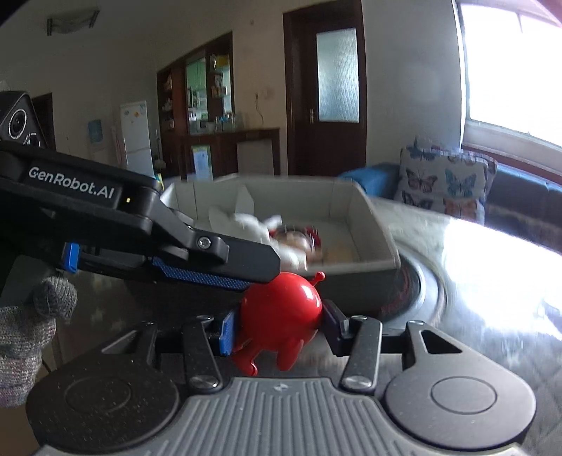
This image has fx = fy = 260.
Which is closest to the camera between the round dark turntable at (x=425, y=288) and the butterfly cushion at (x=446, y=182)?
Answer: The round dark turntable.
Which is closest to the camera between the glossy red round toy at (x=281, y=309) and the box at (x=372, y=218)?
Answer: The glossy red round toy.
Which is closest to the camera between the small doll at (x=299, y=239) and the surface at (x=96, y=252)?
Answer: The surface at (x=96, y=252).
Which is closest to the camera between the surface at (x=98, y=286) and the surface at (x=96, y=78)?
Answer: The surface at (x=98, y=286).
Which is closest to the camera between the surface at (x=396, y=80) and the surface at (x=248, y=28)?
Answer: The surface at (x=396, y=80).
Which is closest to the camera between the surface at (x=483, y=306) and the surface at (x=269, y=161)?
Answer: The surface at (x=483, y=306).
